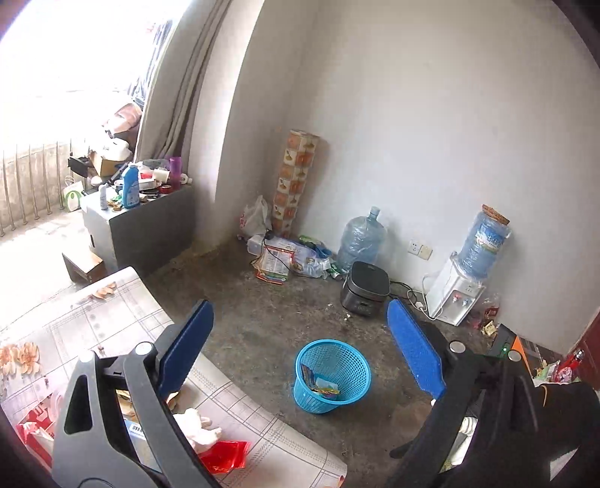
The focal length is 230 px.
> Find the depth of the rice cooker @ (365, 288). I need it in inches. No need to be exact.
44
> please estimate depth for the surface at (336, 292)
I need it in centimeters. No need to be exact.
133
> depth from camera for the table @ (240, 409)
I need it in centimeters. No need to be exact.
26
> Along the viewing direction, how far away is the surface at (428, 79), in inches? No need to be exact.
41
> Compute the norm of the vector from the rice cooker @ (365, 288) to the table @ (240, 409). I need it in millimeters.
938
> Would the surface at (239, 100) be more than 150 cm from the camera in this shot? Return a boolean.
False
